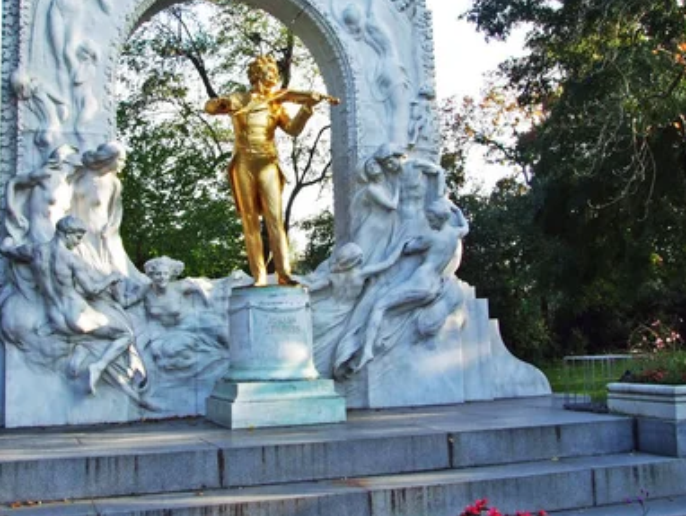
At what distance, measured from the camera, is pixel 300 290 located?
26.3ft

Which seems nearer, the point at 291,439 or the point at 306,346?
the point at 291,439

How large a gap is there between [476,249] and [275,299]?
15597 millimetres

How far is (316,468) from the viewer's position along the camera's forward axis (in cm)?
596

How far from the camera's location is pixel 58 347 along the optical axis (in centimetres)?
797

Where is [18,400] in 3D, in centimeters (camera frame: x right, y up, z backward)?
(-314, -137, -785)

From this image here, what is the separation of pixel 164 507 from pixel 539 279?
14318 millimetres

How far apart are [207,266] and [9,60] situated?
9.39 metres

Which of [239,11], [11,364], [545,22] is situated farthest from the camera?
[239,11]

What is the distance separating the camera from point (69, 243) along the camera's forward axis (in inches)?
316

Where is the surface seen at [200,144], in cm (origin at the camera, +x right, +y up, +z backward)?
(-358, 283, -2063)

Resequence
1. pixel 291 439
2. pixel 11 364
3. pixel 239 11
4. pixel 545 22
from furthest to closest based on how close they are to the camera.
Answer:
pixel 239 11 > pixel 545 22 > pixel 11 364 > pixel 291 439

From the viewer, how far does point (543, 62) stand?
15589mm

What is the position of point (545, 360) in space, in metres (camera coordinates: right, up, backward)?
(5.98, -3.04, -25.28)

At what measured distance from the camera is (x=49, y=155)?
336 inches

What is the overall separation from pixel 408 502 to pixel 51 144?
5.42m

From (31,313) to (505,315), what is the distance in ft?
54.3

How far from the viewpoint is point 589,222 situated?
15.4 meters

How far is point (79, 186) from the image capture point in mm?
8592

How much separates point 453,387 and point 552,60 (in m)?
8.06

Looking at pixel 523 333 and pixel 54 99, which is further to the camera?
pixel 523 333

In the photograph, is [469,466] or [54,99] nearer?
[469,466]

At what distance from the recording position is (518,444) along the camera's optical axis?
6564 mm
